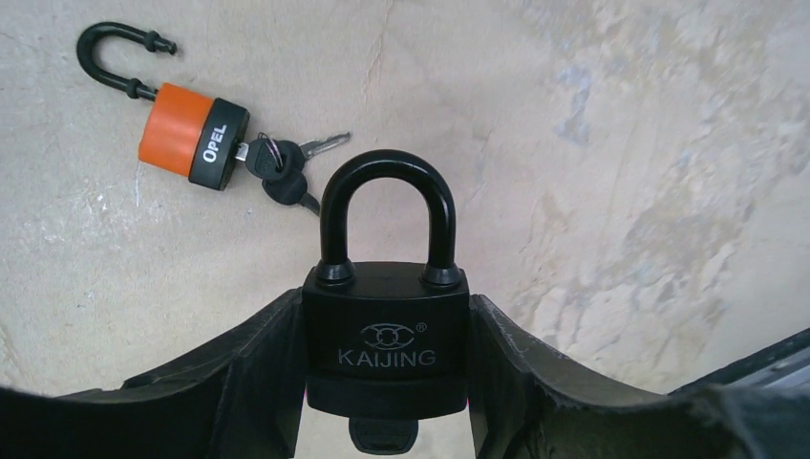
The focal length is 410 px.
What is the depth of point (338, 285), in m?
0.127
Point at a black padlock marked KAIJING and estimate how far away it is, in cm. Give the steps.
Location: (386, 308)
Endpoints: (385, 150), (385, 419)
Span in pixels = 419 - 150 = 269 px
Physical span ≈ 8.3 cm
Depth = focal length · physical span / span in pixels = 410 · 8.3 / 269 = 12.7 cm
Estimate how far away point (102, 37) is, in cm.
20.5
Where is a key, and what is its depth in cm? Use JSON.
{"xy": [287, 188], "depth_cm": 23.3}
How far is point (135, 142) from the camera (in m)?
0.215
